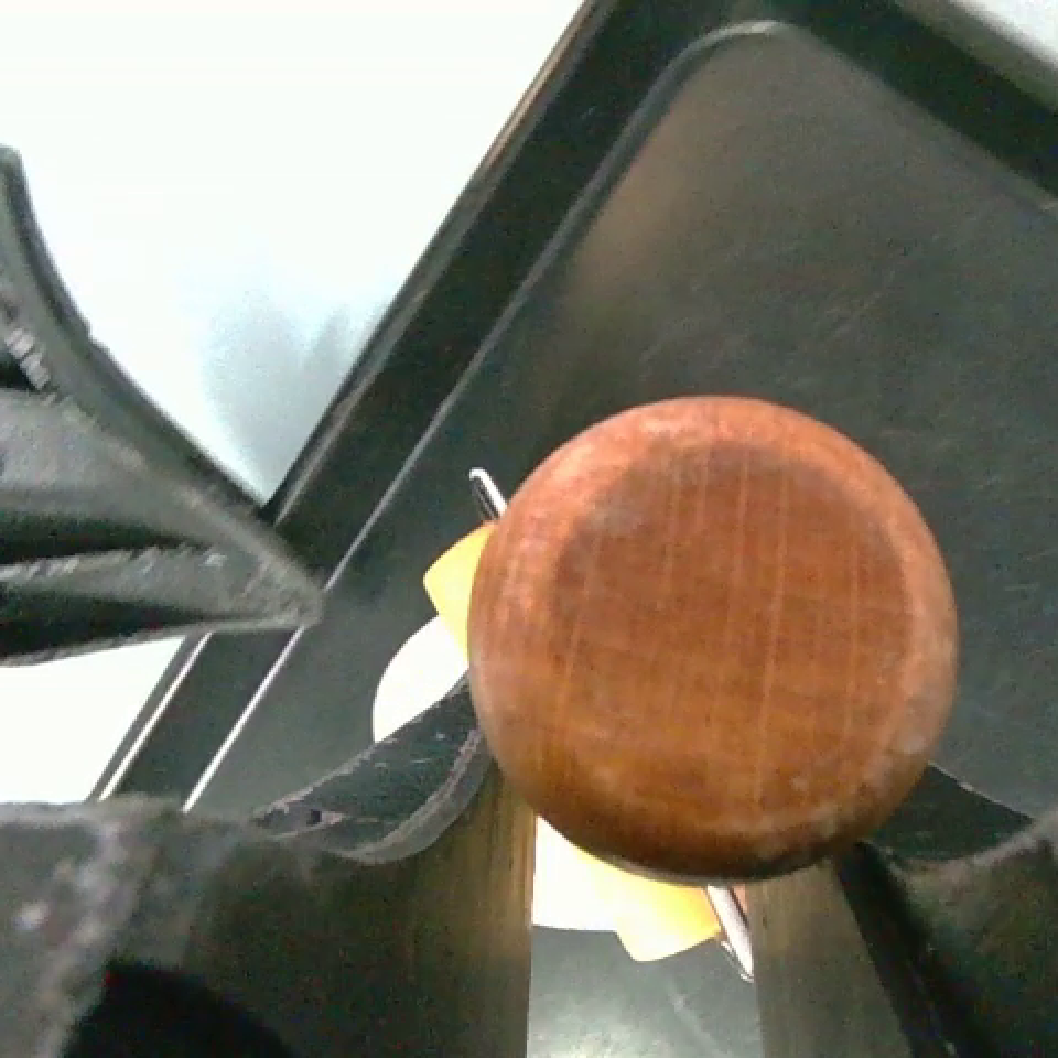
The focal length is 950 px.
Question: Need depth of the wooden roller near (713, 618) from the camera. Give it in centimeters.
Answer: About 7.1 centimeters

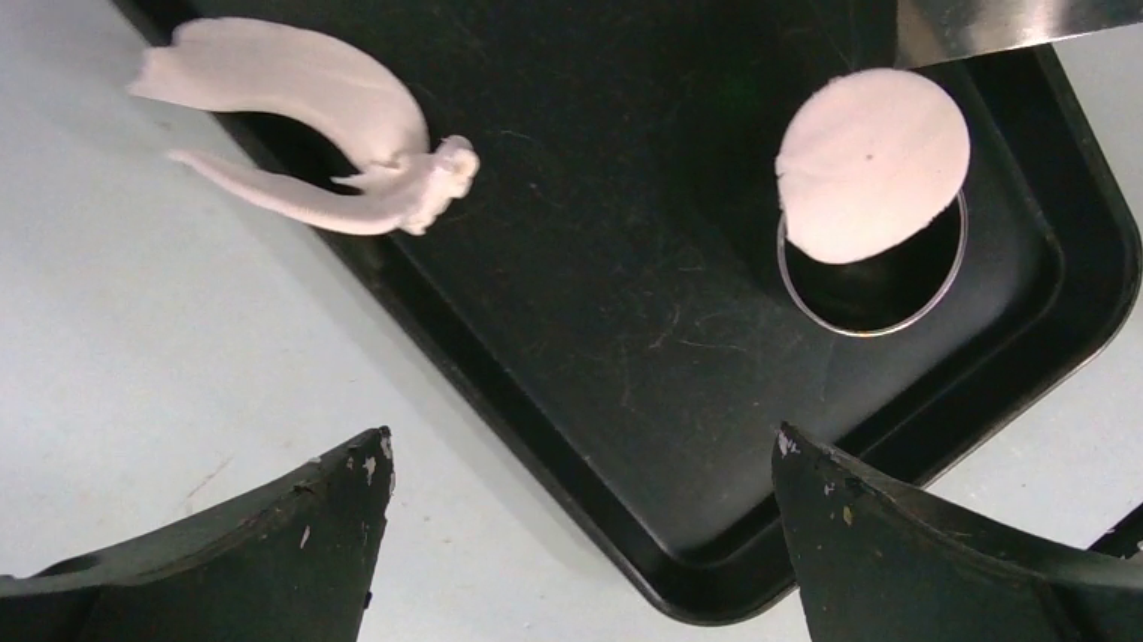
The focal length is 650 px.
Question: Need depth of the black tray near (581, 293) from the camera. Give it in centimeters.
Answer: About 25.1 centimeters

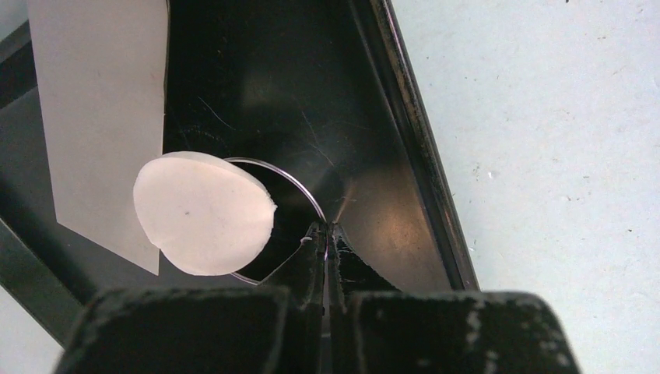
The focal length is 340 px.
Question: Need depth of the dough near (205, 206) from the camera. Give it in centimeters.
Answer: About 13.7 centimeters

